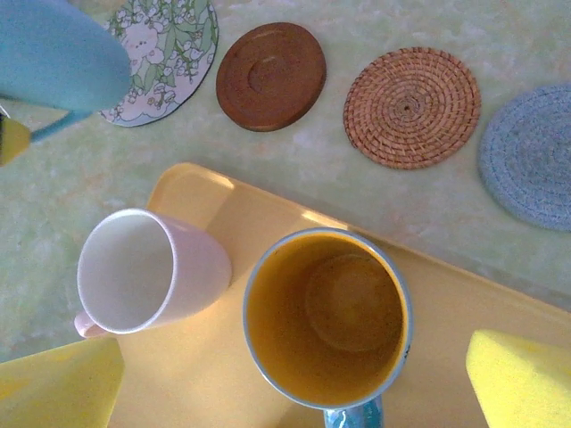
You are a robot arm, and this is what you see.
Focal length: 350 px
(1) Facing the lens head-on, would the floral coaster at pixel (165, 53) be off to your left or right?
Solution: Right
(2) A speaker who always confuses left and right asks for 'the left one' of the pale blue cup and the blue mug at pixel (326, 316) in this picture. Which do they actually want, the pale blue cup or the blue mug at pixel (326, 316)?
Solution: The blue mug
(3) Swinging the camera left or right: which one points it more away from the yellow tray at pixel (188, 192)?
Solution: Right
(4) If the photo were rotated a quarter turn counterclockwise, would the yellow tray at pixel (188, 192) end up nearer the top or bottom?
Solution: Bottom
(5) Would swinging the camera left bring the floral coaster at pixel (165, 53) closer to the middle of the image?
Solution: Yes
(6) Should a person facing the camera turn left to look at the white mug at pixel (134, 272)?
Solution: No
